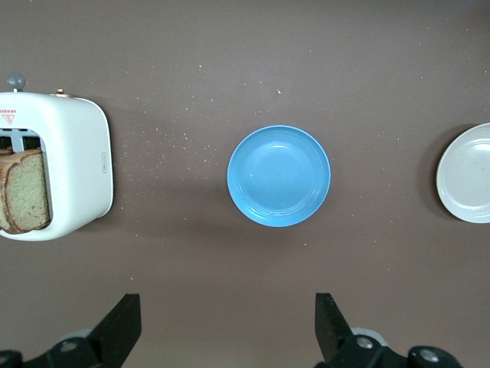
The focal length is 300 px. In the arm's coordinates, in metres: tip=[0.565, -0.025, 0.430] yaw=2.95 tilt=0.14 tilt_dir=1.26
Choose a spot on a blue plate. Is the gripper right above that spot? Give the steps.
Blue plate: pixel (279, 166)
Spot straight below the gripper: (245, 169)
Gap right in the image ≈ 0.067 m
Gap up in the image ≈ 0.005 m
Image right, in the arm's axes = (cos(yaw), sin(yaw)) = (cos(2.95), sin(2.95)) = (-0.982, 0.190)
Image up, in the arm's axes = (-sin(yaw), cos(yaw)) = (-0.190, -0.982)
Move = gap right × image right + gap up × image up = 0.067 × (-0.982, 0.190) + 0.005 × (-0.190, -0.982) = (-0.067, 0.008) m
Goal = tip + move = (0.565, -0.025) + (-0.067, 0.008) = (0.498, -0.017) m
Distance to move = √((-0.067)² + 0.008²) = 0.067 m
Lined up (within 0.02 m)? 0.067 ≥ 0.02, so no
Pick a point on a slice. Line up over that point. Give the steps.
Slice: pixel (24, 210)
Spot straight below the gripper: (245, 169)
Gap right in the image ≈ -0.295 m
Gap up in the image ≈ -0.017 m
Image right, in the arm's axes = (cos(yaw), sin(yaw)) = (cos(2.95), sin(2.95)) = (-0.982, 0.190)
Image up, in the arm's axes = (-sin(yaw), cos(yaw)) = (-0.190, -0.982)
Move = gap right × image right + gap up × image up = -0.295 × (-0.982, 0.190) + (-0.017) × (-0.190, -0.982) = (0.293, -0.039) m
Goal = tip + move = (0.565, -0.025) + (0.293, -0.039) = (0.858, -0.064) m
Distance to move = √(0.293² + (-0.039)²) = 0.296 m
Lined up before the move (within 0.02 m)? 0.296 ≥ 0.02, so no
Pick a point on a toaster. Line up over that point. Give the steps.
Toaster: pixel (65, 124)
Spot straight below the gripper: (245, 169)
Gap right in the image ≈ -0.262 m
Gap up in the image ≈ 0.095 m
Image right, in the arm's axes = (cos(yaw), sin(yaw)) = (cos(2.95), sin(2.95)) = (-0.982, 0.190)
Image up, in the arm's axes = (-sin(yaw), cos(yaw)) = (-0.190, -0.982)
Move = gap right × image right + gap up × image up = -0.262 × (-0.982, 0.190) + 0.095 × (-0.190, -0.982) = (0.239, -0.143) m
Goal = tip + move = (0.565, -0.025) + (0.239, -0.143) = (0.804, -0.168) m
Distance to move = √(0.239² + (-0.143)²) = 0.279 m
Lined up before the move (within 0.02 m)? 0.279 ≥ 0.02, so no
